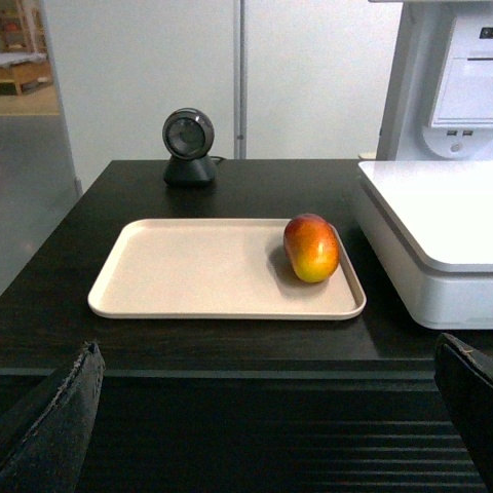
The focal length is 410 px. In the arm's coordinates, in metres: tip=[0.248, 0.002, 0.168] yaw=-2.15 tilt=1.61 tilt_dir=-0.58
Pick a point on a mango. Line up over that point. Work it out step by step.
Mango: pixel (310, 249)
Going straight down, the gripper lands: below the image
Gap right in the image ≈ 0.085 m
Gap up in the image ≈ 0.333 m
Image right, in the arm's axes = (cos(yaw), sin(yaw)) = (cos(-2.15), sin(-2.15)) = (-0.547, -0.837)
Image up, in the arm's axes = (-sin(yaw), cos(yaw)) = (0.837, -0.547)
Move = gap right * image right + gap up * image up = 0.085 * (-0.547, -0.837) + 0.333 * (0.837, -0.547) = (0.232, -0.253) m
Goal = tip + move = (0.248, 0.002) + (0.232, -0.253) = (0.480, -0.251) m
Distance to move = sqrt(0.232^2 + (-0.253)^2) = 0.343 m
Lined up to begin with (within 0.02 m)? 0.343 >= 0.02, so no
